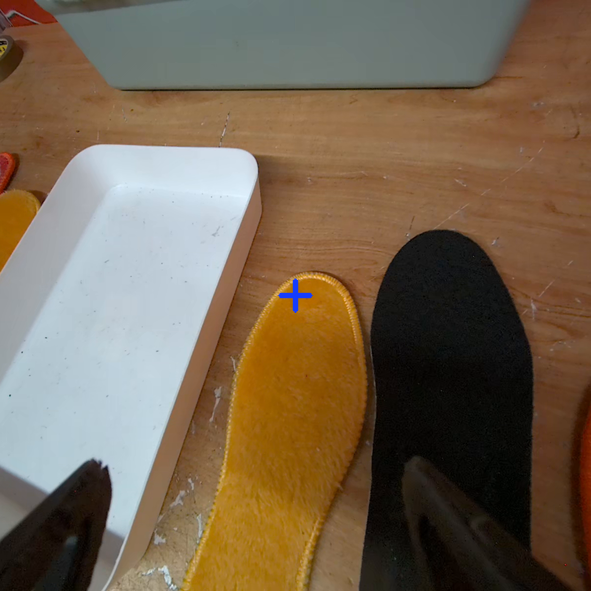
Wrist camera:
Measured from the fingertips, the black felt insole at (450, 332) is 0.152 m away.
